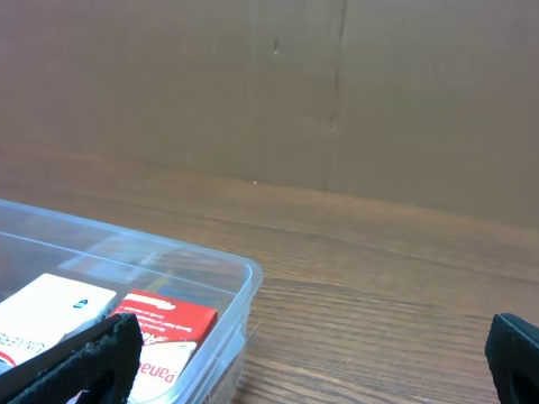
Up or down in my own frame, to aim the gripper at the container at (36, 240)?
down
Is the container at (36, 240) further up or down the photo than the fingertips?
up
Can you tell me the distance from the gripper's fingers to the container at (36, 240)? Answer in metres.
0.350
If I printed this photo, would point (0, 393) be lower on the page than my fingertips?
yes
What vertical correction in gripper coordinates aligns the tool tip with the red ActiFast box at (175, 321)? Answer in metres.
down by 0.114
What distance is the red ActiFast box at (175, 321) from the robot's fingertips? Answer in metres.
0.195
